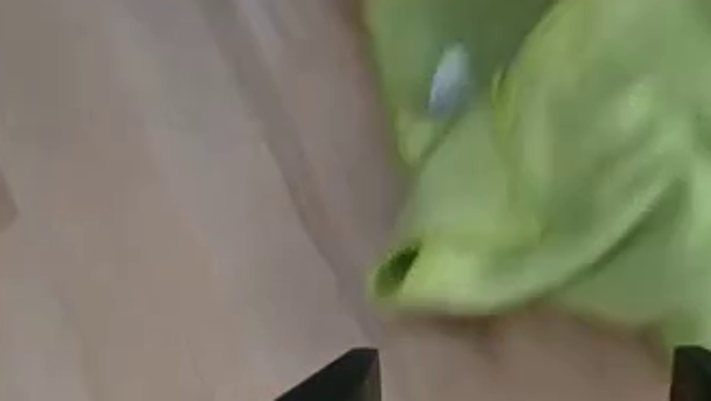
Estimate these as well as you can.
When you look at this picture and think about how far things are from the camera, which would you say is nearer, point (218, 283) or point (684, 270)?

point (684, 270)

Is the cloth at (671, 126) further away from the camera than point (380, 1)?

no

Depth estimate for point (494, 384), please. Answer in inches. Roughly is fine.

8 inches

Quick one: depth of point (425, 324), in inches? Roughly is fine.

9 inches

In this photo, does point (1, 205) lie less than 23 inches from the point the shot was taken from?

yes

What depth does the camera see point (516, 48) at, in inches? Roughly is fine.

9 inches

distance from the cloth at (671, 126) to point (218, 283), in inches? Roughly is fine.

6 inches

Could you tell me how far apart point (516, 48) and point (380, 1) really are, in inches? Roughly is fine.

2 inches

